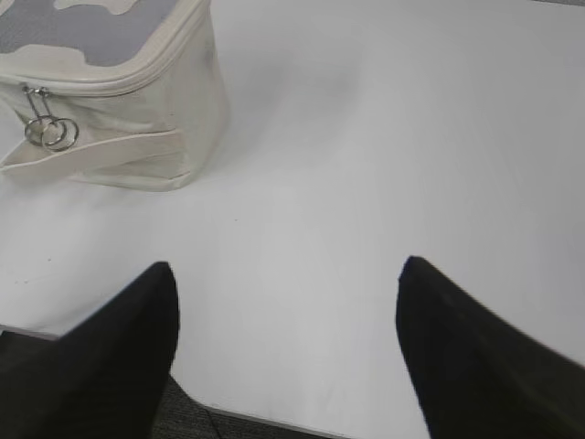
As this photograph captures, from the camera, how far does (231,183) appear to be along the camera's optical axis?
41.8 centimetres

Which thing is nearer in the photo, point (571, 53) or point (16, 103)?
point (16, 103)

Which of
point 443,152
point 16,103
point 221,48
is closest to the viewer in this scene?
point 16,103

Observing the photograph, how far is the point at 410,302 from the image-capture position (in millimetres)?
110

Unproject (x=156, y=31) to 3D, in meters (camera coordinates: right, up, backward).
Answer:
(-0.101, 0.126, -0.331)

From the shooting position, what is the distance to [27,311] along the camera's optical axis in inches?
13.90

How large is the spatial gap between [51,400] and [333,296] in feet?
0.98

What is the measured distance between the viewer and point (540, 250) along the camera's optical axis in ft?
1.21

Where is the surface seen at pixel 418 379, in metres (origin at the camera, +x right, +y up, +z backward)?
(0.030, -0.042, -0.108)

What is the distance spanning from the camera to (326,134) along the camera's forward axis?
44.8 cm

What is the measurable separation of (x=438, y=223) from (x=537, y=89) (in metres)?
0.21

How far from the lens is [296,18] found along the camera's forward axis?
55.7 centimetres

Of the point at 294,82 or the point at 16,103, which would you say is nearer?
the point at 16,103

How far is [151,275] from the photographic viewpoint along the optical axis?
0.352ft

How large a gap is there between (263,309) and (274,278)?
27 mm

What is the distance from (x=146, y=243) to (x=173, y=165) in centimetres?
7.2

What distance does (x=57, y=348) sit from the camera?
0.08 metres
